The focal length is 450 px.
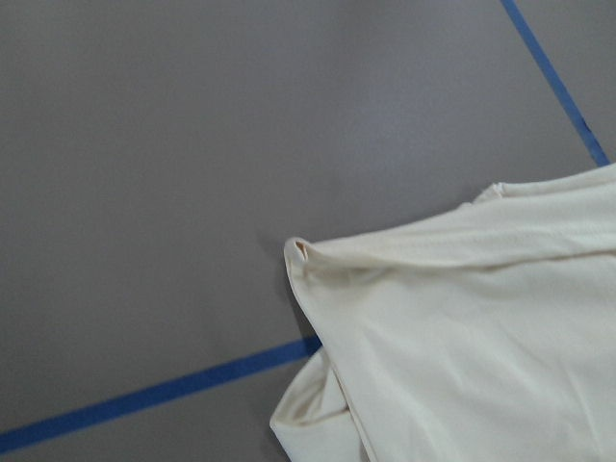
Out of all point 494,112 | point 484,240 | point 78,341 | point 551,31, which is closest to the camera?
point 78,341

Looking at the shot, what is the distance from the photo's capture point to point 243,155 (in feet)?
0.901

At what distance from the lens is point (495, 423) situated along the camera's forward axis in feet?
0.759

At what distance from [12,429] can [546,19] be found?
42.4 cm

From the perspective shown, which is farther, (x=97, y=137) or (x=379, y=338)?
(x=97, y=137)

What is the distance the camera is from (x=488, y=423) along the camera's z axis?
0.231m

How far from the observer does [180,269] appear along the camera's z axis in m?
0.249

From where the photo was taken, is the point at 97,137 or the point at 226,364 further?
the point at 97,137

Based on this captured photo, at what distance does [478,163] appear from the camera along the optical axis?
11.26 inches

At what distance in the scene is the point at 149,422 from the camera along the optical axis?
8.80 inches

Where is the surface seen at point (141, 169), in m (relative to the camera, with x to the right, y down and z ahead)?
(-0.100, -0.038, 0.266)

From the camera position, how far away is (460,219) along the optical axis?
0.878 feet

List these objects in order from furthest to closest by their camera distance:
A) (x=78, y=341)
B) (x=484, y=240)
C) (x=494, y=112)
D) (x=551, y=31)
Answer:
(x=551, y=31)
(x=494, y=112)
(x=484, y=240)
(x=78, y=341)

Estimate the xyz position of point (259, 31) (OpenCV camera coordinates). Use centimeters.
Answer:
(-3.4, -13.8, 30.6)

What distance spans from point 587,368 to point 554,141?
0.475ft

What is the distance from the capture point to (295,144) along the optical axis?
0.919 ft

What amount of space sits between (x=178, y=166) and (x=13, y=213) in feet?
0.310

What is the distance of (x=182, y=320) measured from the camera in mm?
240

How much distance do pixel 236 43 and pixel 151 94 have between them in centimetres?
6.7

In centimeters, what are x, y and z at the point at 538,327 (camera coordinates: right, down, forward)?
(13.0, 5.3, 25.2)

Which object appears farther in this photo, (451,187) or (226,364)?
(451,187)

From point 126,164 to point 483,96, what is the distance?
0.235m

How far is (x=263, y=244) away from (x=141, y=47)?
15.8 centimetres
